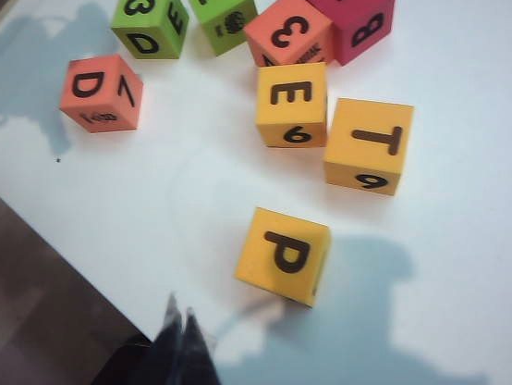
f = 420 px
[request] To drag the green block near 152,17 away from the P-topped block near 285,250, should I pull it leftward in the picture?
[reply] Yes
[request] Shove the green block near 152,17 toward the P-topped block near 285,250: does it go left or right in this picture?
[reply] Right
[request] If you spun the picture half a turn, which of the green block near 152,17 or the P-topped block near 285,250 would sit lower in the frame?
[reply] The green block
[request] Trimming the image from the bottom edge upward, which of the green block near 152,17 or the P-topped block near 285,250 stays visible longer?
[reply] The green block
